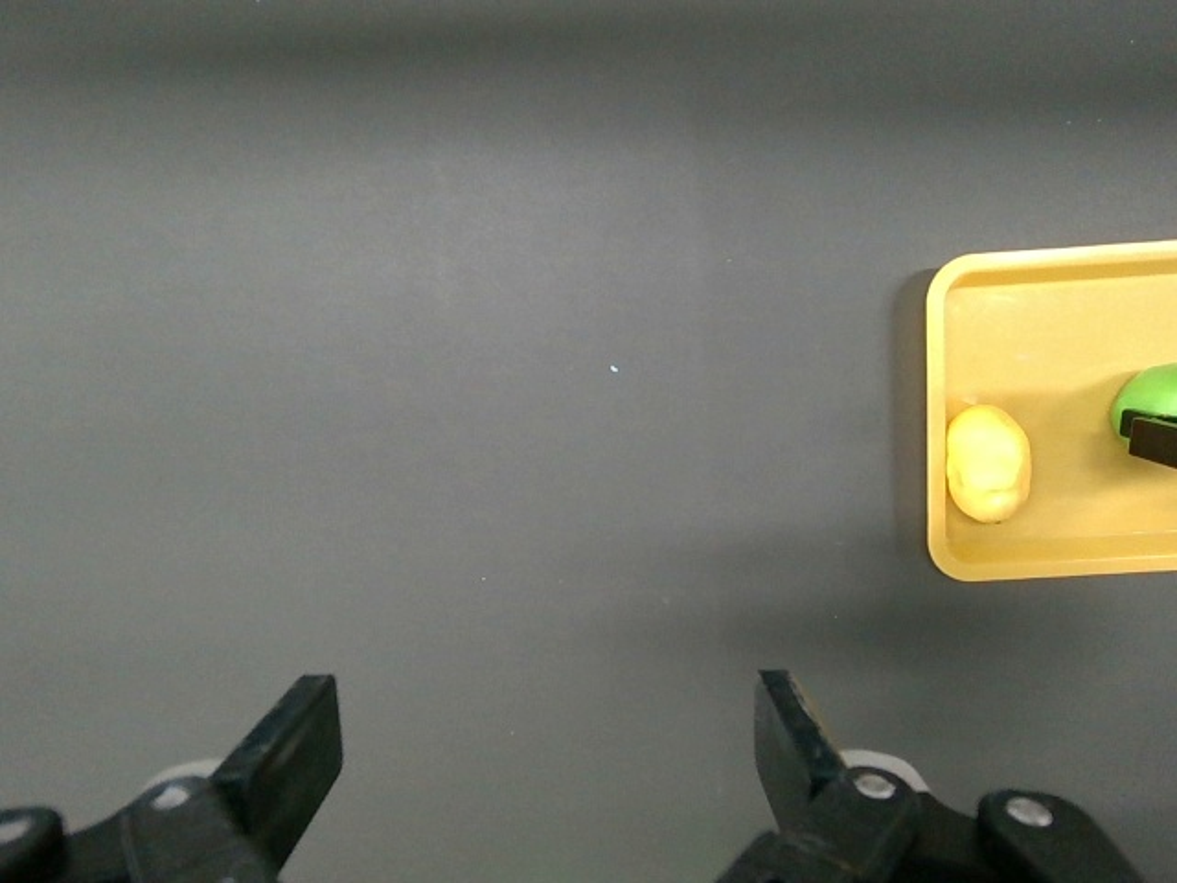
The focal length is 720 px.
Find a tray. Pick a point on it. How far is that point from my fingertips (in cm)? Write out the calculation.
Where the fingertips would meet: at (549, 719), depth ≈ 16.4 cm
Tray: at (1039, 335), depth ≈ 58.2 cm
Forward = object depth - fingertip depth = 58.2 - 16.4 = 41.8 cm
Right of the fingertips ≈ 37.7 cm
Down from the fingertips ≈ -15.6 cm
Straight-line distance = sqrt(forward^2 + right^2 + down^2) = sqrt(41.8^2 + 37.7^2 + (-15.6)^2) = 58.4 cm
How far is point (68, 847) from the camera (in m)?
0.10
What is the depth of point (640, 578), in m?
0.62
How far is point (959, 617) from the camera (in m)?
0.62
